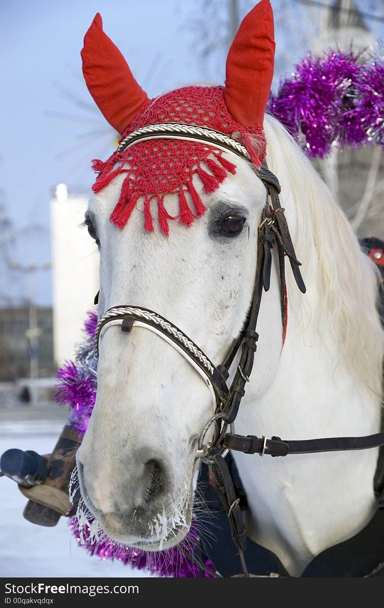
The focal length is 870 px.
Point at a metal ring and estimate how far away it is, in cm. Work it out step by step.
Position in the image: (207, 428)
Edges: (197, 450), (219, 411)
Apparent span = sqrt((219 - 197)**2 + (450 - 411)**2) = 45 px
Physical span ~ 6.2 cm
Depth = focal length * physical span / apparent span = 870 * 6.2 / 45 = 119.9 cm
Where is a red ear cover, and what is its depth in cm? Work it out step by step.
Position in the image: (111, 78)
Edges: (91, 24), (128, 125)
Apparent span = sqrt((128 - 91)**2 + (125 - 24)**2) = 108 px
Physical span ~ 17.0 cm
Depth = focal length * physical span / apparent span = 870 * 17.0 / 108 = 136.9 cm
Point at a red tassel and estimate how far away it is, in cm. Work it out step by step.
Position in the image: (124, 205)
Edges: (118, 227), (128, 176)
Apparent span = sqrt((128 - 118)**2 + (227 - 176)**2) = 52 px
Physical span ~ 7.4 cm
Depth = focal length * physical span / apparent span = 870 * 7.4 / 52 = 123.8 cm
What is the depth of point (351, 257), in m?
1.478
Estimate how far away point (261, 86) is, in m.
1.276
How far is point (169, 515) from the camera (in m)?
1.141
